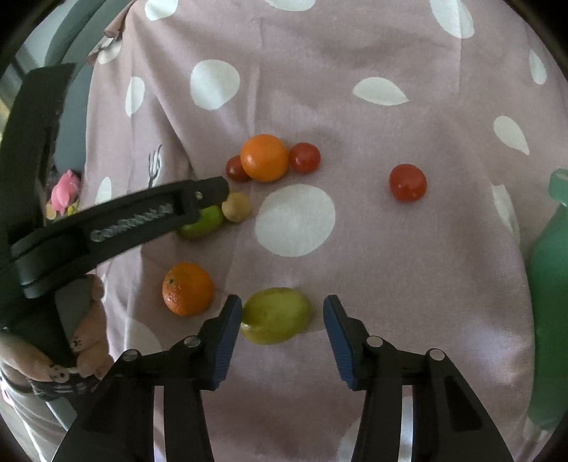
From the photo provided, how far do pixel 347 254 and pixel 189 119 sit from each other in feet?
0.716

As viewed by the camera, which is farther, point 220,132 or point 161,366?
point 220,132

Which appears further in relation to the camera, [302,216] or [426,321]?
[302,216]

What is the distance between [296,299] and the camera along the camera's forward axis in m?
0.119

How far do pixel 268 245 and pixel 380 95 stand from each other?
0.659 ft

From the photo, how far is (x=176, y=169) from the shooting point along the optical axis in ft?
0.650

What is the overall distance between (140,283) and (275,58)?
0.917ft

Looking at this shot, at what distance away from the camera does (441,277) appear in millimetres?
118

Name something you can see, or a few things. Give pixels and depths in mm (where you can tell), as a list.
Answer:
- green bottle (549, 284)
- polka-dot cloth (355, 249): 149 mm
- yellow-green fruit (274, 315): 112 mm

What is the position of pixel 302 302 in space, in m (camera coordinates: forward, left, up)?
(0.120, -0.011, -0.033)

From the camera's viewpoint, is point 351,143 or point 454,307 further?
point 351,143

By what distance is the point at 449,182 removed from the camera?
0.130 meters

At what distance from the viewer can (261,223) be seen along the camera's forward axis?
185 mm

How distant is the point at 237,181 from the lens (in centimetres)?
21.2

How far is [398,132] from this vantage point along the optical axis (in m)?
0.167

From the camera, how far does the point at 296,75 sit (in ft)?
0.656

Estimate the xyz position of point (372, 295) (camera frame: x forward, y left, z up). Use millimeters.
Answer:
(131, -58, -33)

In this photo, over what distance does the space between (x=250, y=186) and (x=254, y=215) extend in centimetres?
3.6
